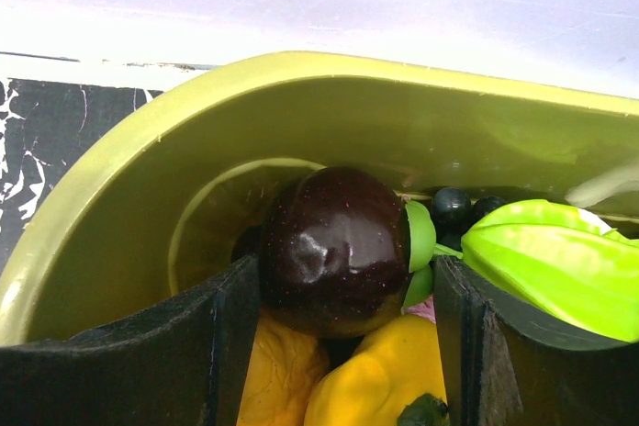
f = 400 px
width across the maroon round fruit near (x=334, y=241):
5.0cm.
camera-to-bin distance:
10.7cm.
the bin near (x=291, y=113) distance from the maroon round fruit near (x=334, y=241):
4.2cm.
